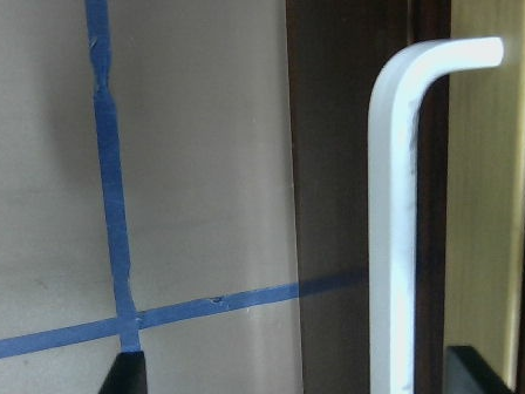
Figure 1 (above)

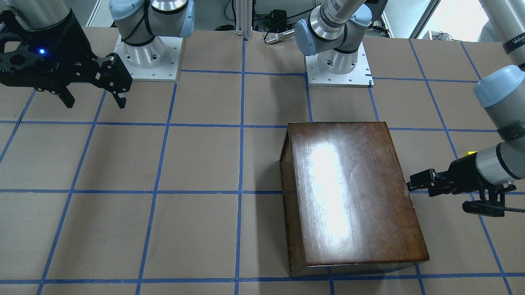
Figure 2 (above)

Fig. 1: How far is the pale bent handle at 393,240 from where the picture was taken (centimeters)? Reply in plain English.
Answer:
Looks like 14.2 cm.
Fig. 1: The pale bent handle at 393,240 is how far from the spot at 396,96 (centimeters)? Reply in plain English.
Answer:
Close to 3.7 cm.
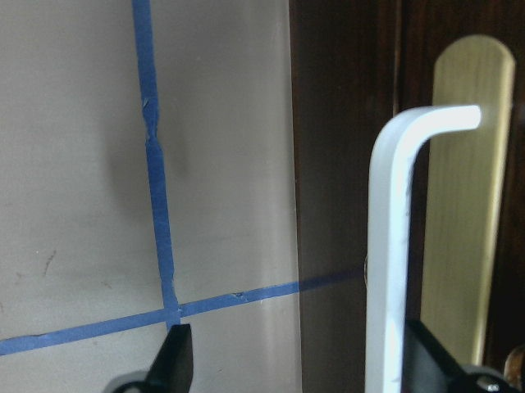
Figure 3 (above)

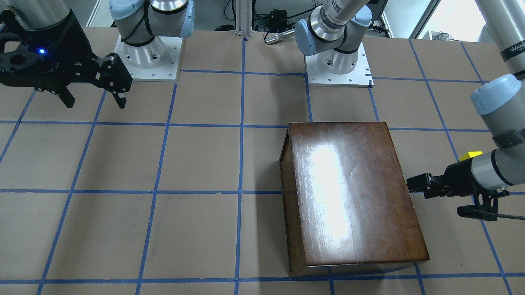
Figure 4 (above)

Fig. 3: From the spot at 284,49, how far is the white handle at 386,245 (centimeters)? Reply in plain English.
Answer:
roughly 17.8 cm
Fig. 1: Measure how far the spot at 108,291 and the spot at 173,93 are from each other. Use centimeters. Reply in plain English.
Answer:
About 10.9 cm, straight-line.
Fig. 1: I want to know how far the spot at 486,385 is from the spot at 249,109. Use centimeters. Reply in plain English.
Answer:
Best guess: 19.1 cm.
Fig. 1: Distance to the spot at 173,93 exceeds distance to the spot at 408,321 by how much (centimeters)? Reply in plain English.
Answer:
It's 12.1 cm deeper.
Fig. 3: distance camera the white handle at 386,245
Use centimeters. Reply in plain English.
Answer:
I'd estimate 12.2 cm.
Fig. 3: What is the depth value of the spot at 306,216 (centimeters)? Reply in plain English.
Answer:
About 26.8 cm.
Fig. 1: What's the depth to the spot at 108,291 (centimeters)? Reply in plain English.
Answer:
Around 28.5 cm.
